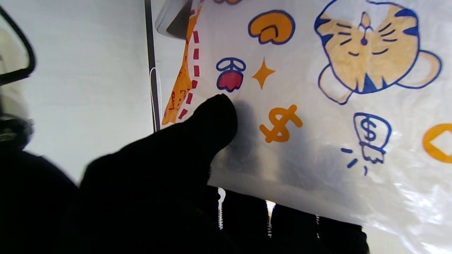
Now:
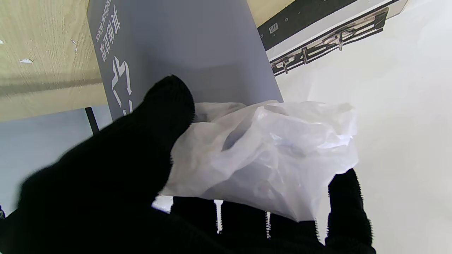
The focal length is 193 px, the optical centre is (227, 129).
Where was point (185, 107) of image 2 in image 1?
on the gripper
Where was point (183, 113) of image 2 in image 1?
on the gripper
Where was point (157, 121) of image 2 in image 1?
on the gripper
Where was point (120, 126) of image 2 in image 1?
on the gripper
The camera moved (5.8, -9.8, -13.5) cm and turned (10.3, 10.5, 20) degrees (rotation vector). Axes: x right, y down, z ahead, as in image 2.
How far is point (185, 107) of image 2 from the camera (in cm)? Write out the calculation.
Same point in image 1: it moves with the camera, so can't triangulate
Estimated depth ≈ 8.7 cm
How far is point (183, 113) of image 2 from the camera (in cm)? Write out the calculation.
Same point in image 1: it moves with the camera, so can't triangulate
Estimated depth ≈ 8.5 cm
